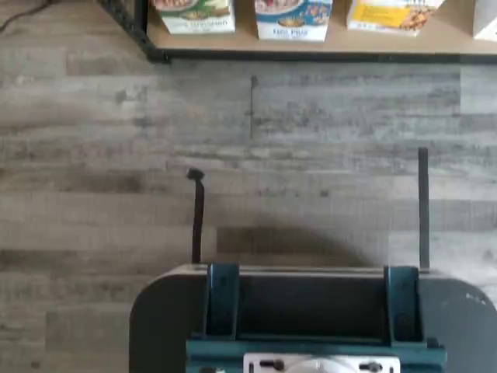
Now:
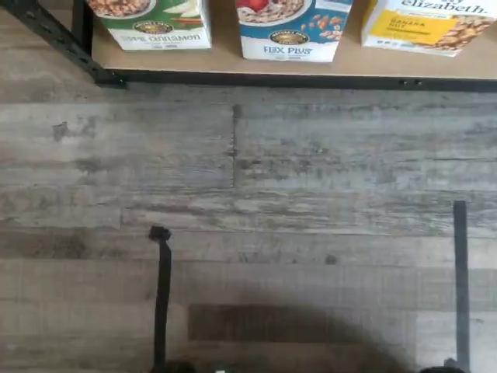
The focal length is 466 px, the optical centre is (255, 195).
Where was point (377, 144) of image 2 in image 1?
[360, 105]
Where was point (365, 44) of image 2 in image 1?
[349, 27]
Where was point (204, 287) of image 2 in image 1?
[229, 214]
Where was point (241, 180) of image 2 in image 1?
[257, 134]
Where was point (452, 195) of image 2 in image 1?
[417, 143]
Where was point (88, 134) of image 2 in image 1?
[142, 99]
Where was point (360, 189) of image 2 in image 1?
[347, 140]
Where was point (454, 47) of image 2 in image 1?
[413, 29]
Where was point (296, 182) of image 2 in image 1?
[298, 135]
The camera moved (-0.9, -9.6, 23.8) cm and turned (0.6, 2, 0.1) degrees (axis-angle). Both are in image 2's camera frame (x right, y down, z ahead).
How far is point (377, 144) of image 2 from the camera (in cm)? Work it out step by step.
In image 1: (360, 105)
Lens distortion: small
Without the rotation = (360, 105) rotated by (-0.6, -2, -0.1) degrees = (343, 111)
Parallax in x = 343 − 377 = -34 px
Pixels from centre = 343 − 255 = 88 px
Depth = (focal length × move right − pixels from centre × move ahead) / parallax = (466 × (-0.9) − 88 × 23.8) / (-34) = (-419.4 − 2094.4) / (-34) = -2513.8 / (-34) = 73.9 cm
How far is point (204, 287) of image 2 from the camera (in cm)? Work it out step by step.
In image 1: (229, 214)
Lens distortion: small
Without the rotation = (229, 214) rotated by (-0.6, -2, -0.1) degrees = (213, 219)
Parallax in y = 219 − 287 = -68 px
Pixels from centre = 219 − 195 = 24 px
Depth = (focal length × move down − pixels from centre × move ahead) / parallax = (466 × (-9.6) − 24 × 23.8) / (-68) = (-4473.6 − 571.2) / (-68) = -5044.8 / (-68) = 74.2 cm
